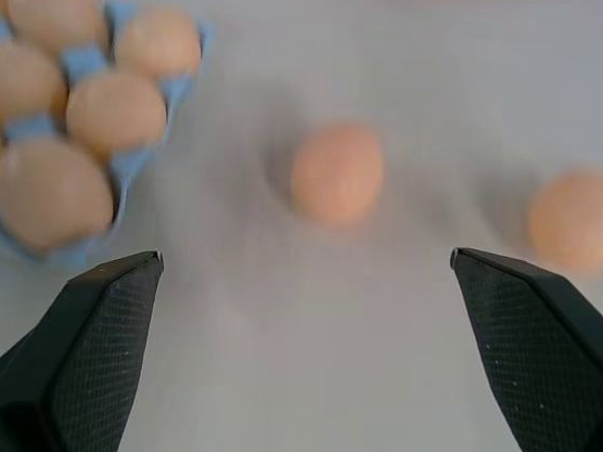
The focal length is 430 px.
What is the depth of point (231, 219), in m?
0.188
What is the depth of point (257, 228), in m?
0.187
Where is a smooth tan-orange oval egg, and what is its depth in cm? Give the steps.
Pixel: (581, 224)
Endpoints: (582, 170), (582, 274)
Span in pixels = 274 − 170 = 104 px
True span ≈ 4.2 cm
Depth = focal length × true span / span in pixels = 430 × 4.2 / 104 = 17.4 cm
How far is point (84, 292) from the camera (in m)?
0.072
